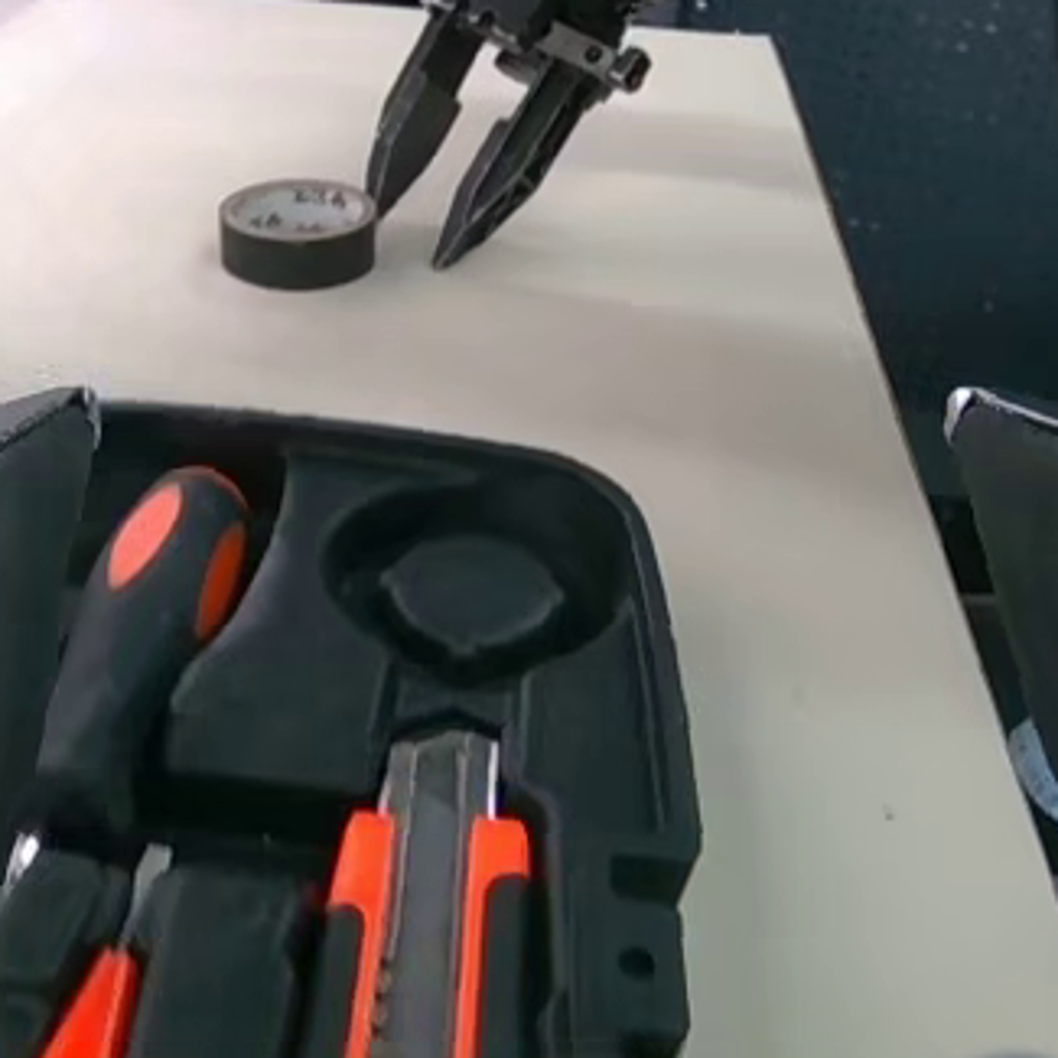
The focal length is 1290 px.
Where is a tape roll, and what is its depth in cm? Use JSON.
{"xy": [297, 236], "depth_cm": 40.3}
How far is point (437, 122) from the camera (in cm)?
43.9
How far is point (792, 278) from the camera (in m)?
0.423
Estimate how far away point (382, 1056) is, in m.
0.161
